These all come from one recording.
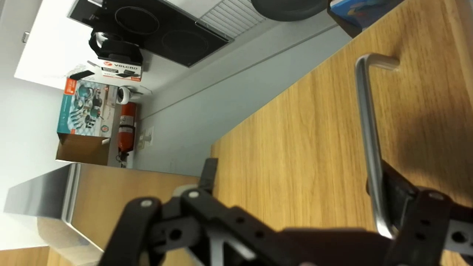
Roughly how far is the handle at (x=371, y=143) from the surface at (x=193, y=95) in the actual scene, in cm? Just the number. 113
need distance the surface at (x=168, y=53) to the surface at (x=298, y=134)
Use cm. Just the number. 97
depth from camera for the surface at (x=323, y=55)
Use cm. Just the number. 80
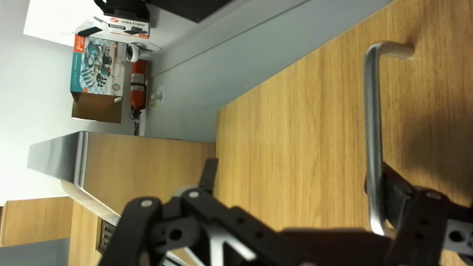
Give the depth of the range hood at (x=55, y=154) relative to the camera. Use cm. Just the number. 49
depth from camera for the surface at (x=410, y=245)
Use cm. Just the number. 8
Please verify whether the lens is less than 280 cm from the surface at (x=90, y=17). yes
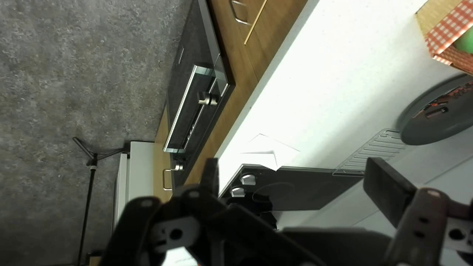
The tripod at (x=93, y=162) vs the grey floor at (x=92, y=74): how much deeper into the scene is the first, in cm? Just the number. 40
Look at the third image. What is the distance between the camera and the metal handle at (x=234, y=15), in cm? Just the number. 69
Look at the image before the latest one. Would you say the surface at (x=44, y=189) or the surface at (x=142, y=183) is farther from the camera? surface at (x=44, y=189)
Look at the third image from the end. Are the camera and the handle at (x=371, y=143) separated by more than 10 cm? yes
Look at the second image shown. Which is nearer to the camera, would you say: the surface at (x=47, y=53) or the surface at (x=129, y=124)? surface at (x=47, y=53)
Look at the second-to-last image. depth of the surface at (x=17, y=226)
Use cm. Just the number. 137
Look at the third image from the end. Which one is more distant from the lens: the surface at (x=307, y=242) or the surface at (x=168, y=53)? surface at (x=168, y=53)
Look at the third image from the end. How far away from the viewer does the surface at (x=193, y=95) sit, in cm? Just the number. 123
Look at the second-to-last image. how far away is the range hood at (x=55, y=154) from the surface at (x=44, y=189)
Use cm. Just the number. 106
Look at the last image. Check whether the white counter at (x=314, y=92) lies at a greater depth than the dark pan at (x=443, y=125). no
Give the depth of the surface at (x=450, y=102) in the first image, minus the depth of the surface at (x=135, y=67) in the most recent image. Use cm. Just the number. -110
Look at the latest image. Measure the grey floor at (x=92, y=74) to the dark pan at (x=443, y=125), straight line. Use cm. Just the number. 133
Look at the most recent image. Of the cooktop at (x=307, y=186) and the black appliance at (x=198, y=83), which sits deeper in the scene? cooktop
